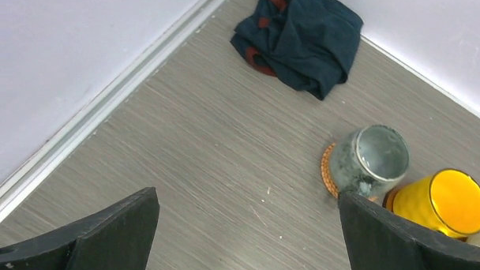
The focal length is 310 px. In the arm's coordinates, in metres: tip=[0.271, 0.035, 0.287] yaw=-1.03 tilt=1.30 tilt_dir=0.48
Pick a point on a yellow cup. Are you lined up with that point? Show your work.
Yellow cup: at (446, 201)
Going straight down, the gripper lands at: (199, 256)
Offset right in the picture ≈ 0.334 m
Offset up in the picture ≈ 0.078 m
Picture right, in the arm's axes = (cos(yaw), sin(yaw)) = (cos(-1.03), sin(-1.03)) = (0.515, -0.857)
Picture up, in the arm's axes = (-sin(yaw), cos(yaw)) = (0.857, 0.515)
Move = offset right × picture right + offset up × picture up = 0.334 × (0.515, -0.857) + 0.078 × (0.857, 0.515) = (0.239, -0.246) m
Target = tip + move = (0.271, 0.035) + (0.239, -0.246) = (0.510, -0.211) m
Length of the move = √(0.239² + (-0.246)²) = 0.343 m
Lined up (within 0.02 m)? 0.343 ≥ 0.02, so no
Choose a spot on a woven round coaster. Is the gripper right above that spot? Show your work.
Woven round coaster: at (330, 185)
Going straight down, the gripper lands at: (199, 256)
Offset right in the picture ≈ 0.182 m
Offset up in the picture ≈ 0.105 m
Picture right, in the arm's axes = (cos(yaw), sin(yaw)) = (cos(-1.03), sin(-1.03)) = (0.515, -0.857)
Picture up, in the arm's axes = (-sin(yaw), cos(yaw)) = (0.857, 0.515)
Move = offset right × picture right + offset up × picture up = 0.182 × (0.515, -0.857) + 0.105 × (0.857, 0.515) = (0.184, -0.102) m
Target = tip + move = (0.271, 0.035) + (0.184, -0.102) = (0.455, -0.067) m
Length of the move = √(0.184² + (-0.102)²) = 0.210 m
Lined up (within 0.02 m)? 0.210 ≥ 0.02, so no
